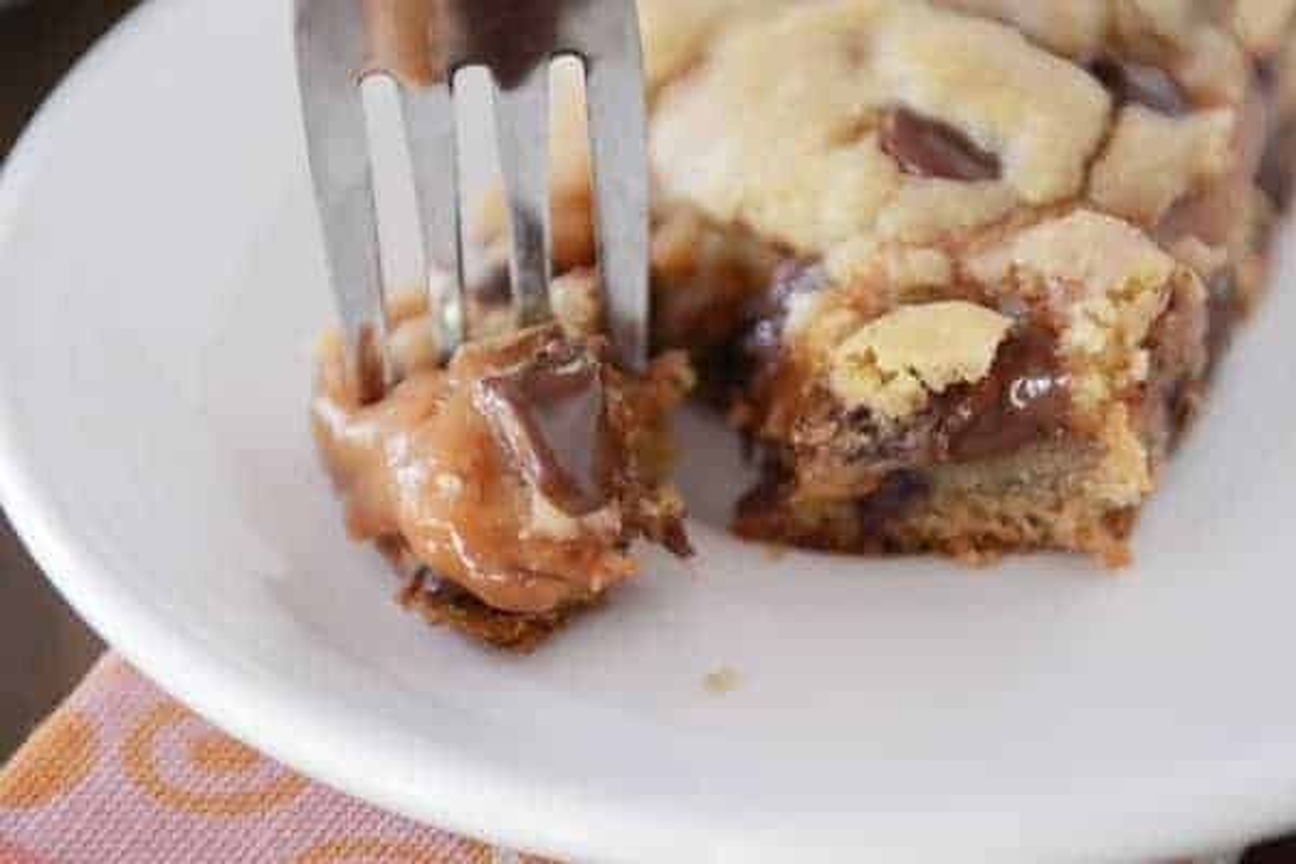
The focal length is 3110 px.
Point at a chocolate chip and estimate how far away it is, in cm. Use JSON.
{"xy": [551, 424], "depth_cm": 20.9}
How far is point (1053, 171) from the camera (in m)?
0.227
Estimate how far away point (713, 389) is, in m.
0.238
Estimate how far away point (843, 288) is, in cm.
22.6
